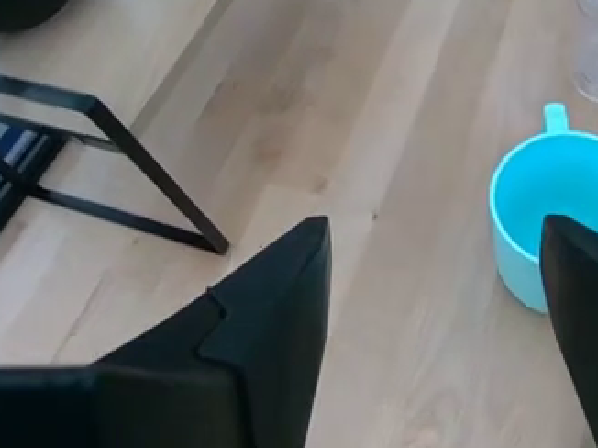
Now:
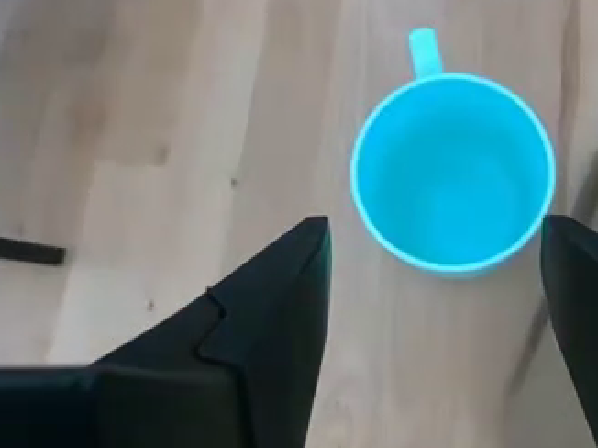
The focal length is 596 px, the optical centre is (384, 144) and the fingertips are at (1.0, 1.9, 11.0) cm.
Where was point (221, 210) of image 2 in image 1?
[361, 235]
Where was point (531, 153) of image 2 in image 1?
out of view
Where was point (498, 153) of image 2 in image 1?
out of view
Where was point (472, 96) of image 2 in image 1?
[591, 151]
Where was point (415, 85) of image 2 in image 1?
[548, 135]
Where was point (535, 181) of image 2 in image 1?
out of view
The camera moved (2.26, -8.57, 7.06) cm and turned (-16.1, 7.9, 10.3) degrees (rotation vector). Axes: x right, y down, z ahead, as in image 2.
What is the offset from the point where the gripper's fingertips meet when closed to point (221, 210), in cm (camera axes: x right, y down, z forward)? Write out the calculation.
Match in image 1: (361, 235)
Lens distortion: small
With the camera's turn undone = (361, 235) rotated by (16.1, -7.9, -10.3) degrees = (280, 77)
Disparity in y = 77 - 210 = -133 px
Pixels from centre = 77 - 144 = -67 px
Depth = (focal length · move down - pixels from centre · move ahead) / disparity = (596 · (-8.57) - (-67) · 7.06) / (-133) = (-5107.72 - (-473.02)) / (-133) = -4634.7 / (-133) = 34.8 cm
Right of the camera = (x - centre x) · depth / focal length = (221 - 384) · 34.8 / 596 = -9.5 cm
Down from the camera = (y - centre y) · depth / focal length = (210 - 144) · 34.8 / 596 = 3.9 cm
Offset = (right, down, depth) - fingertips = (-9.5, 3.9, 34.8) - (1.0, 1.9, 11.0) = (-10.5, 2.0, 23.8) cm
Between the fingers? no
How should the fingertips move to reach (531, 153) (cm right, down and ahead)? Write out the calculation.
Match in image 1: out of view, so can't triangulate
Depth by eye ≈ 26.6 cm
Right of the camera = (x - centre x) · depth / focal length = (531 - 384) · 26.6 / 596 = 6.6 cm
Down from the camera = (y - centre y) · depth / focal length = (153 - 144) · 26.6 / 596 = 0.4 cm
Offset = (right, down, depth) - fingertips = (6.6, 0.4, 26.6) - (1.0, 1.9, 11.0) = (5.6, -1.5, 15.6) cm
Between the fingers? no
